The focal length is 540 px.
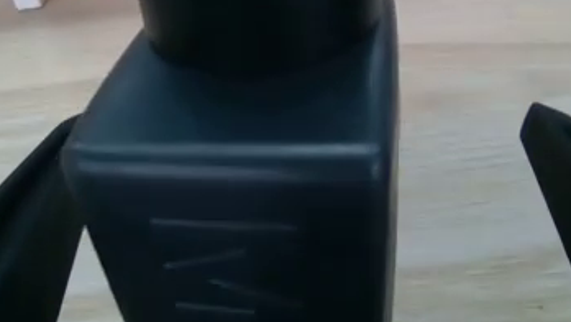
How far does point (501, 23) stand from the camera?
0.27 m

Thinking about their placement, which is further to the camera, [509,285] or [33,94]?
[33,94]

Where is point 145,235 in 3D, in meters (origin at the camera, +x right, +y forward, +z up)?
(-0.016, 0.063, -0.009)

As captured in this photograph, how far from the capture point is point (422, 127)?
206mm

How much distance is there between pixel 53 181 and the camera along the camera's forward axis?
0.310ft

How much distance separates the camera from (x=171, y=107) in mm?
62

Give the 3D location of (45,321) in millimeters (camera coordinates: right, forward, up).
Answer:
(-40, 89, -27)

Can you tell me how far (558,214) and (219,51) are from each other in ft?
0.26

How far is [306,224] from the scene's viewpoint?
5.9 centimetres

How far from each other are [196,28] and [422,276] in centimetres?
11.1

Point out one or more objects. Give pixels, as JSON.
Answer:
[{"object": "bottle", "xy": [246, 194]}]

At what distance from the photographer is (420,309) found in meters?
0.14

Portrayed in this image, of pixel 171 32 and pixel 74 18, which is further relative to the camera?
pixel 74 18

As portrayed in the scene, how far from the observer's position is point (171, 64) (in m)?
0.07

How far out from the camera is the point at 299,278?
65 mm

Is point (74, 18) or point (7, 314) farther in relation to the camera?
point (74, 18)

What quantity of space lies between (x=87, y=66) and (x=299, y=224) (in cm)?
24.1
